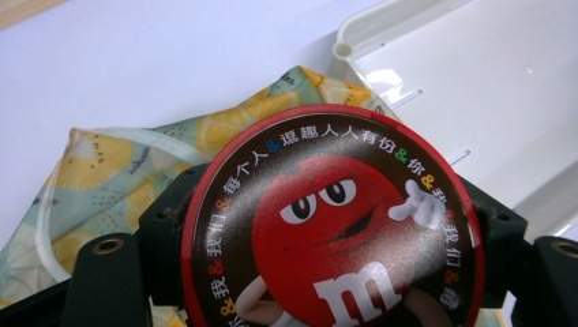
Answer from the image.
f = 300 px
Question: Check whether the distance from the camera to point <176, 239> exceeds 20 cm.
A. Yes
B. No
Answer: B

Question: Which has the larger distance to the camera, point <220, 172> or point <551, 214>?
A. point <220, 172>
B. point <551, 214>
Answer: B

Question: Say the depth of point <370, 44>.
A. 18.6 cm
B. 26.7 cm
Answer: B

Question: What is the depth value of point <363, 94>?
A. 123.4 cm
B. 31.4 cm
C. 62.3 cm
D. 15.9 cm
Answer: D

